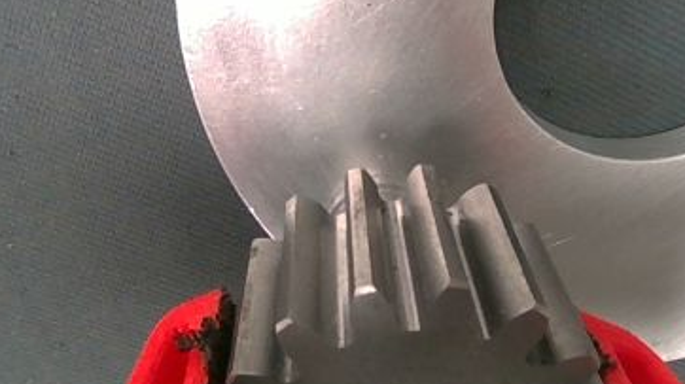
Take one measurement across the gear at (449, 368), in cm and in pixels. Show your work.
True size ≈ 3.6 cm
Endpoints: (231, 368), (597, 368)
Size in the image = 597 − 231 = 366 px
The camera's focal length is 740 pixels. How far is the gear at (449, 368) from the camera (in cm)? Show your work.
Depth = focal length × true size / size in the image = 740 × 3.6 / 366 = 7.3 cm
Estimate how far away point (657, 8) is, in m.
0.105
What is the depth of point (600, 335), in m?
0.083
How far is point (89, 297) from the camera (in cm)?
12.7
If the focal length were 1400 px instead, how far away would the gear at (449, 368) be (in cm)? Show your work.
Depth = focal length × true size / size in the image = 1400 × 3.6 / 366 = 13.8 cm
